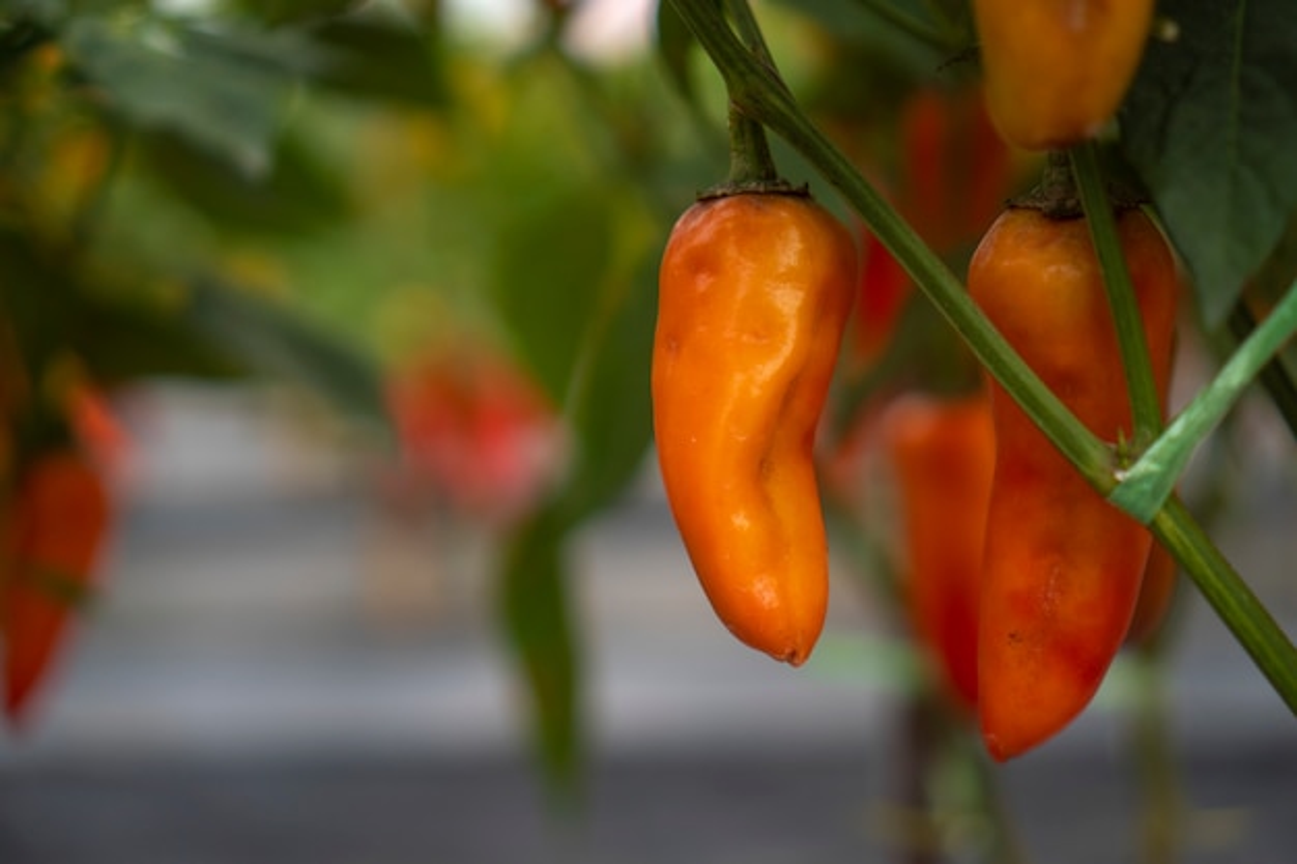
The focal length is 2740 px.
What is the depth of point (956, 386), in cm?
67.0
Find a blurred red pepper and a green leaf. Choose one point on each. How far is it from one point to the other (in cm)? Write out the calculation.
Blurred red pepper: at (943, 527), depth ≈ 65.1 cm
Green leaf: at (543, 641), depth ≈ 69.5 cm
Difference across the image ≈ 10.1 cm
Depth difference = 69.5 - 65.1 = 4.4 cm
Distance = √(difference across the image² + depth difference²) = √(10.1² + 4.4²) = 11.0 cm
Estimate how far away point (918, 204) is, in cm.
69.2
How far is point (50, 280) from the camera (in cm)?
63.8
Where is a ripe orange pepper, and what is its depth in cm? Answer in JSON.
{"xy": [1043, 492], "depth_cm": 42.7}
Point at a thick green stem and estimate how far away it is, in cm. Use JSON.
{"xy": [1117, 297], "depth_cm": 40.8}
